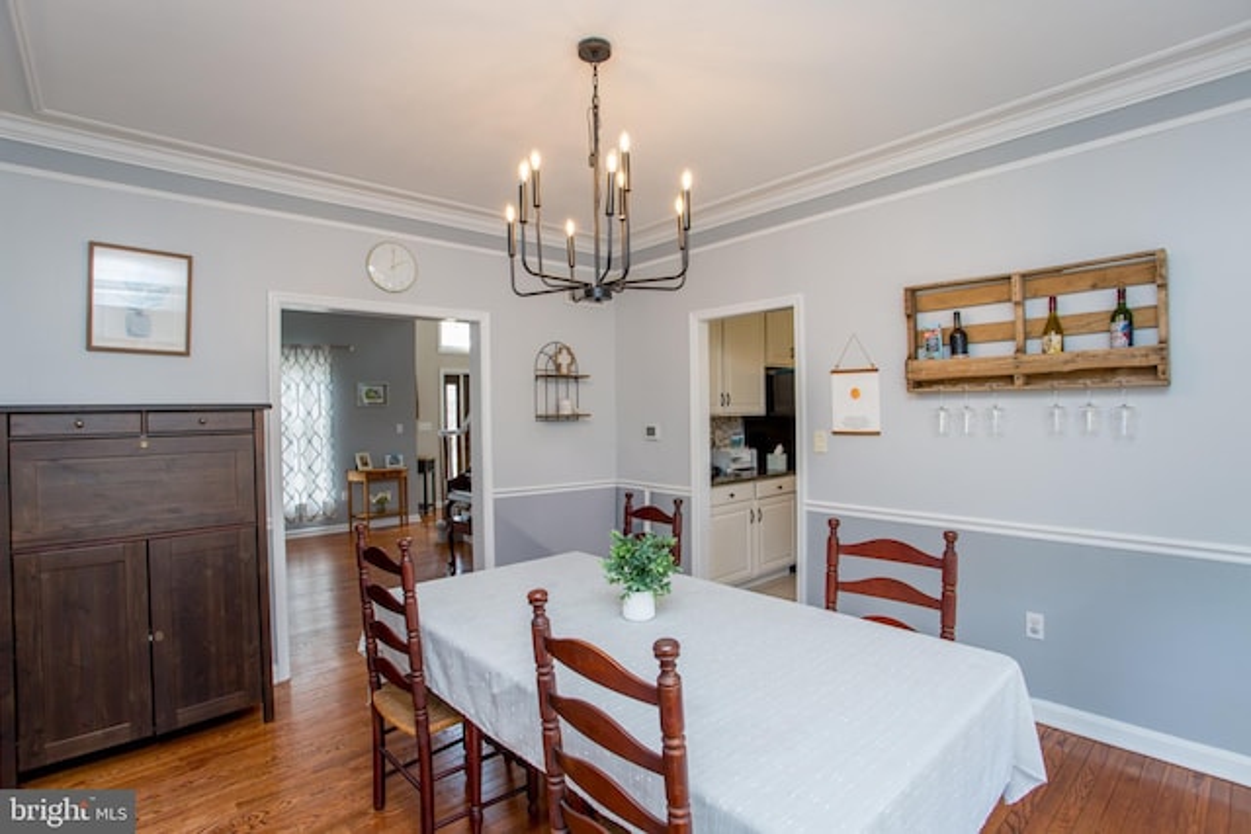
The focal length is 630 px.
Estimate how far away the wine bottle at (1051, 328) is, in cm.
265.4
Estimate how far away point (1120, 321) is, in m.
2.475
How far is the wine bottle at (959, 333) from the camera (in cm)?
292.2
